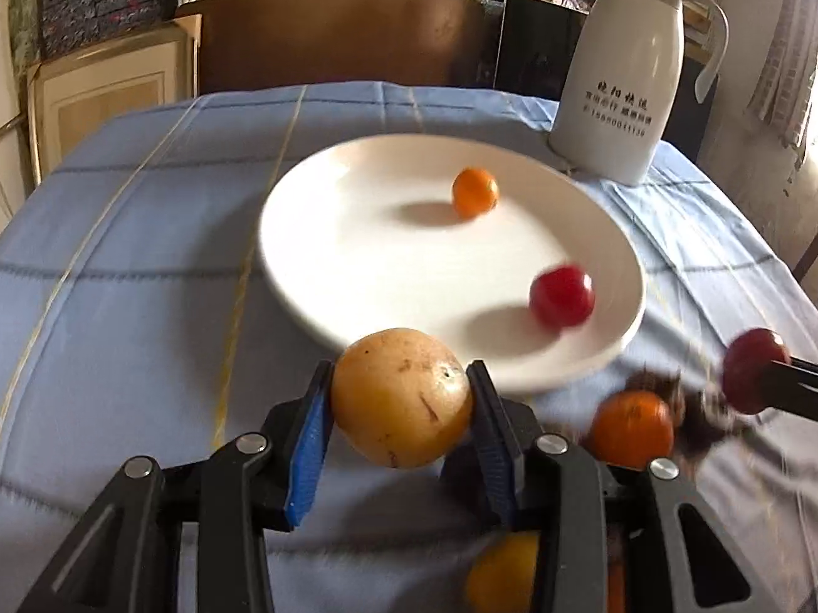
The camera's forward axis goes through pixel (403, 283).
(1) Identify the white thermos jug and give its position relative to the camera as x, y, z in mm, using the axes x forward, y left, z up.
Solution: (319, -242, 221)
